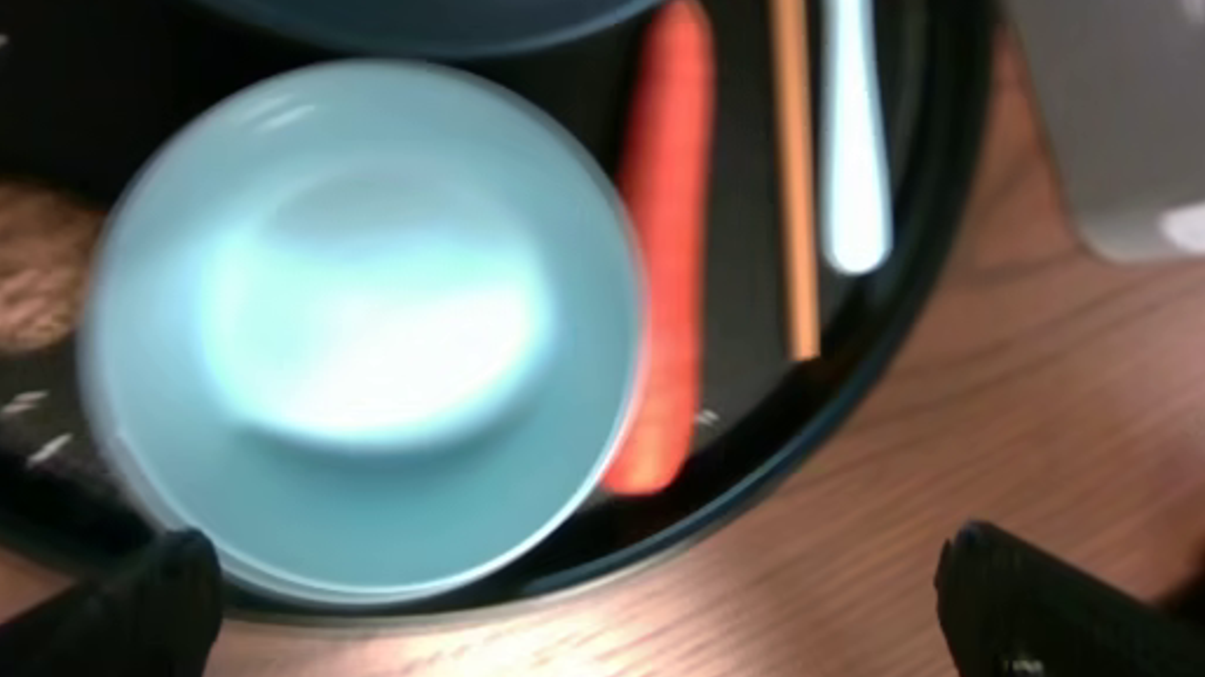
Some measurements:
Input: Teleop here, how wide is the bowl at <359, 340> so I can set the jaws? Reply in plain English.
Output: 125mm or so.
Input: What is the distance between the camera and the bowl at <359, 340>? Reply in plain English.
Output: The bowl at <359, 340> sits about 210mm away.
